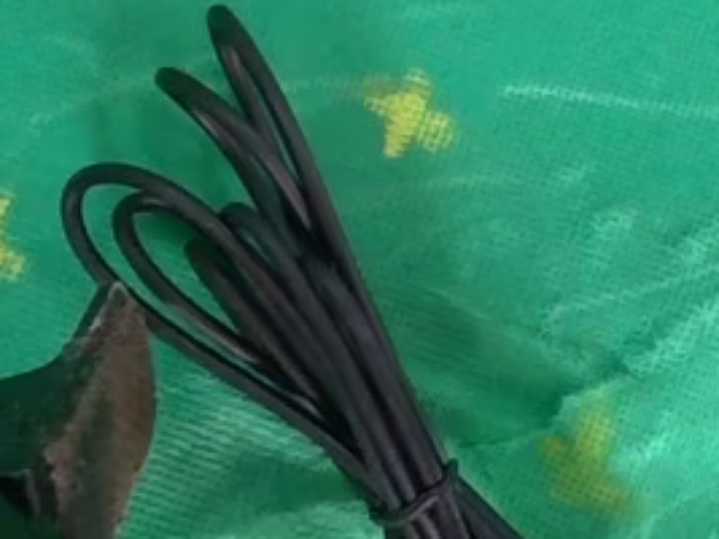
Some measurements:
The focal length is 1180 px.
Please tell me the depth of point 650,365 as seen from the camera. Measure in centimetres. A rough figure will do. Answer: Point 650,365 has a depth from the camera of 17 cm.
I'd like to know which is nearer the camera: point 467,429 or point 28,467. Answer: Looking at point 467,429 and point 28,467, what sits nearer the lens is point 28,467.
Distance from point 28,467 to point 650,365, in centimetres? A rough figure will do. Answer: Point 650,365 and point 28,467 are 10 cm apart.
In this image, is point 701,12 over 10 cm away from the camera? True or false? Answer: true
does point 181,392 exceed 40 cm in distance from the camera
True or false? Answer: false
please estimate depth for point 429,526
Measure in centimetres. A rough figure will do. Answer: Point 429,526 sits 16 cm from the camera.
